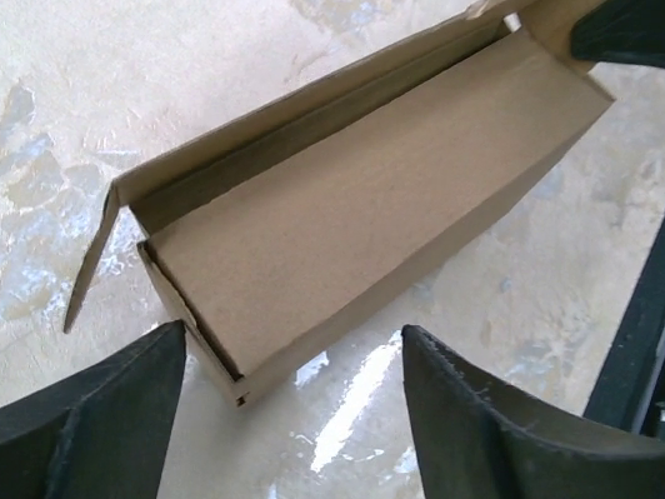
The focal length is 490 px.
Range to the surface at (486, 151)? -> Approximately 6.8 inches.
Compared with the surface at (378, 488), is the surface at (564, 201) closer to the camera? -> no
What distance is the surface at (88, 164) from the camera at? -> Somewhere near 9.2 inches.
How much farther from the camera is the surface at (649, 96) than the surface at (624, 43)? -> The gap is 6.2 inches.
